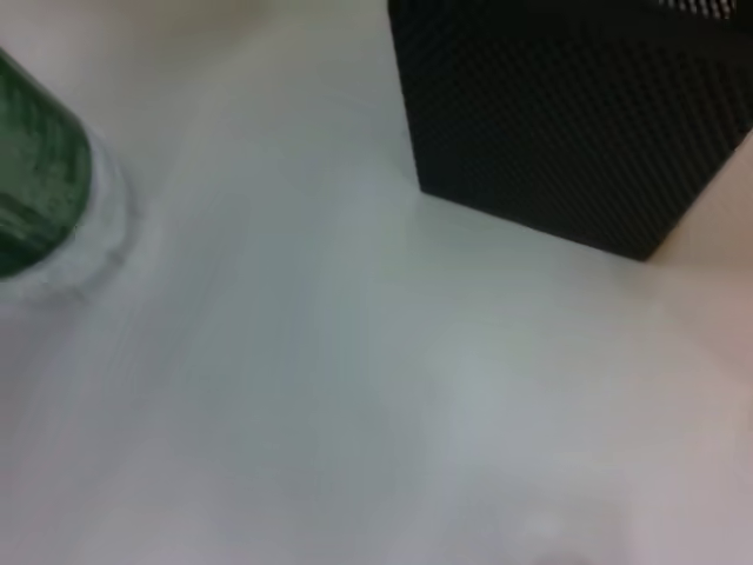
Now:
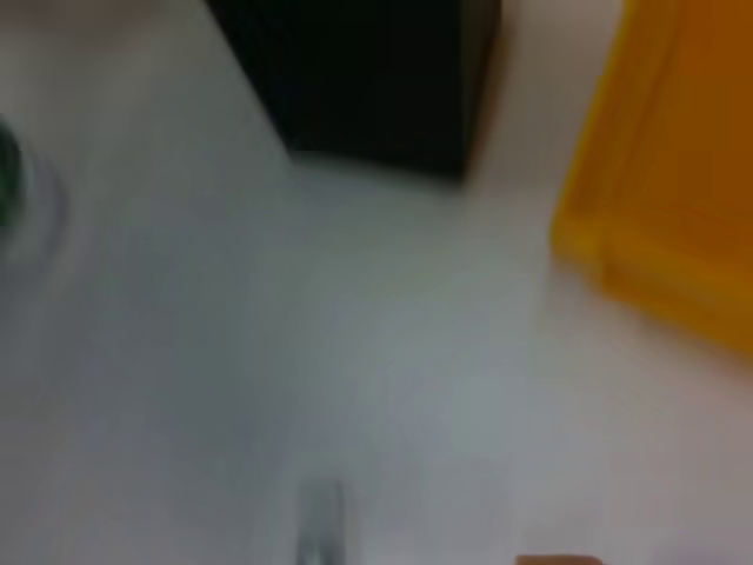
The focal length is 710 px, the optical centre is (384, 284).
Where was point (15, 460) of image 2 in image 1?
[36, 518]
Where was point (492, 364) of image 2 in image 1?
[678, 486]
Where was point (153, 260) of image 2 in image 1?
[237, 282]
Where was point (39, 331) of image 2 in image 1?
[84, 353]
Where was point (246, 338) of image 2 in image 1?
[346, 400]
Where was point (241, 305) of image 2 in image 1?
[344, 356]
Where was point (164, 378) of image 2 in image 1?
[235, 438]
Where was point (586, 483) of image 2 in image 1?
out of view
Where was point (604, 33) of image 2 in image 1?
out of view
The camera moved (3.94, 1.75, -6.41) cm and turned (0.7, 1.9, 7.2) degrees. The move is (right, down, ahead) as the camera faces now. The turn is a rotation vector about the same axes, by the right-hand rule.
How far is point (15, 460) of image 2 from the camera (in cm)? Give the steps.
In image 1: (36, 518)
Lens distortion: small
With the camera's turn undone = (36, 518) rotated by (-0.7, -1.9, -7.2) degrees = (38, 576)
Disparity in y = 576 - 460 = 116 px
Pixels from centre = 576 - 284 = 292 px
Depth = (focal length * move down - pixels from centre * move ahead) / disparity = (710 * 1.75 - 292 * (-6.41)) / 116 = (1242.5 - (-1871.72)) / 116 = 3114.22 / 116 = 26.8 cm
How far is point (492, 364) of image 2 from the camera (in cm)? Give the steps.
In image 1: (678, 486)
Lens distortion: small
With the camera's turn undone = (678, 486) rotated by (-0.7, -1.9, -7.2) degrees = (675, 456)
Disparity in x = 675 - 492 = 183 px
Pixels from centre = 675 - 384 = 291 px
Depth = (focal length * move right - pixels from centre * move ahead) / disparity = (710 * 3.94 - 291 * (-6.41)) / 183 = (2797.4 - (-1865.31)) / 183 = 4662.71 / 183 = 25.5 cm
